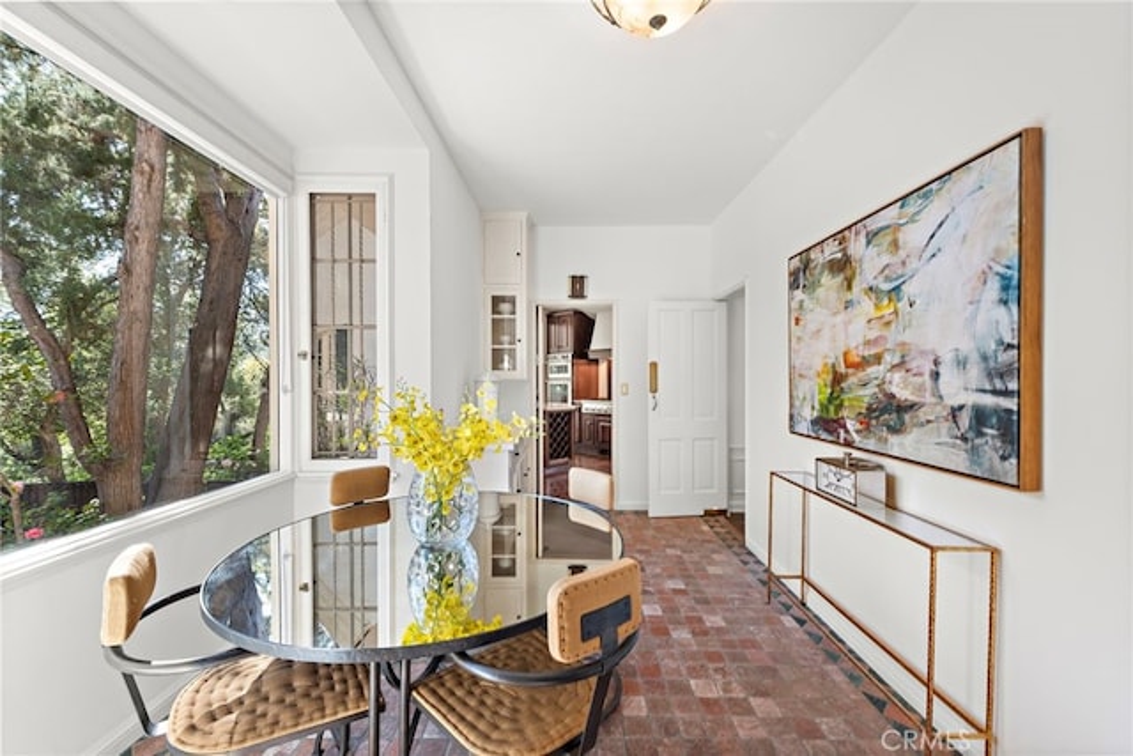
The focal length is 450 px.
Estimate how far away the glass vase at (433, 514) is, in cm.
154.1
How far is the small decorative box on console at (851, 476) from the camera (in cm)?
198.3
